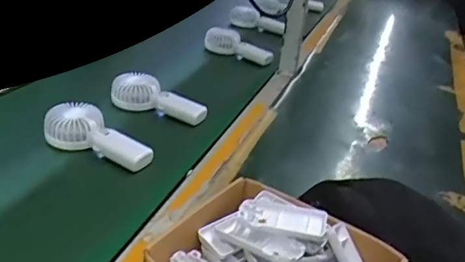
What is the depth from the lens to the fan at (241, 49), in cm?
123.5
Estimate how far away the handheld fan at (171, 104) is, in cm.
89.2
